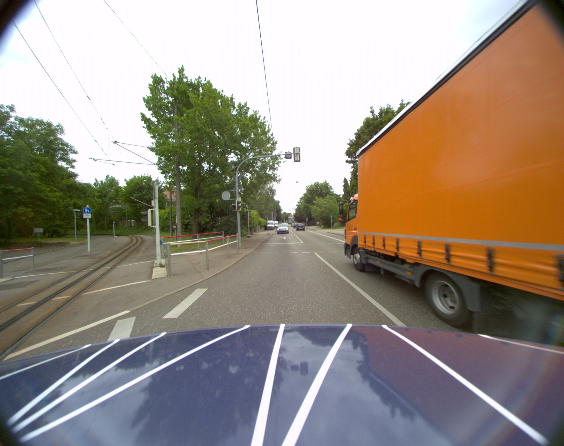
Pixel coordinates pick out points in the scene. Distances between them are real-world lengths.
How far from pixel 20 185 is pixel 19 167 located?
4.81 ft

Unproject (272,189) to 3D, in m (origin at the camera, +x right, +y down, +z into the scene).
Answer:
(-3.20, -10.31, 57.60)

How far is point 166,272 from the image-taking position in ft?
22.7

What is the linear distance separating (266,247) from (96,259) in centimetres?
1006

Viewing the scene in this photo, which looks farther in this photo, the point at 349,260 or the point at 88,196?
the point at 88,196

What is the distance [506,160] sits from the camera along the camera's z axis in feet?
6.38

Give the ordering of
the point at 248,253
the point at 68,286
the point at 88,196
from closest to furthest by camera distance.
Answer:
the point at 68,286
the point at 248,253
the point at 88,196

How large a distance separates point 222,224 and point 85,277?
17.3 metres

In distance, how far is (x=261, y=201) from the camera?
5415 centimetres

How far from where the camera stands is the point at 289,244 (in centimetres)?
1454

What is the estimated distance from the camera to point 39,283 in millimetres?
6459

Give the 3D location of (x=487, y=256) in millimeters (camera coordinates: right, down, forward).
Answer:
(2152, 326, 2080)

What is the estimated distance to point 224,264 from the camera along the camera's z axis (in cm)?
796

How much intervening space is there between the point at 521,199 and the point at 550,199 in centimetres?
20

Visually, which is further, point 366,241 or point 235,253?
point 235,253

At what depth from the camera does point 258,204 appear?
182 ft

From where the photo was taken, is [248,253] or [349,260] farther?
[248,253]

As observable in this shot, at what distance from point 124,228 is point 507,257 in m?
69.0

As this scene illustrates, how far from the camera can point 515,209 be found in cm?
188

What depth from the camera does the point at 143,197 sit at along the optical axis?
41.7 metres

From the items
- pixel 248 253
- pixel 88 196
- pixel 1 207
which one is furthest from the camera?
pixel 88 196

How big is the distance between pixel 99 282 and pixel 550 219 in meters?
9.98

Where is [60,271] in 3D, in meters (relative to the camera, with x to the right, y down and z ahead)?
(-9.22, 1.93, 8.19)
